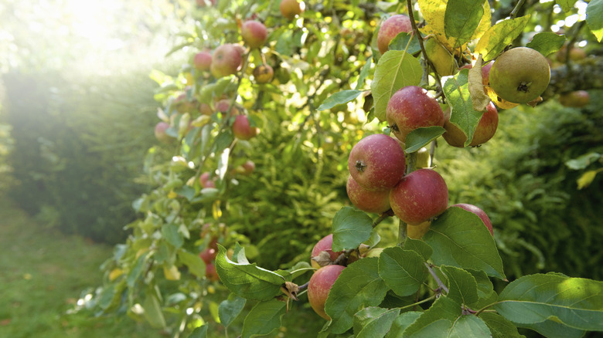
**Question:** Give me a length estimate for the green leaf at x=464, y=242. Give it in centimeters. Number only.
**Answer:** 9.6

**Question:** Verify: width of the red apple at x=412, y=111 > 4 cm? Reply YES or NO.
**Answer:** YES

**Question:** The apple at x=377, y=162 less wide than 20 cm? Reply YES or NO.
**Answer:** YES

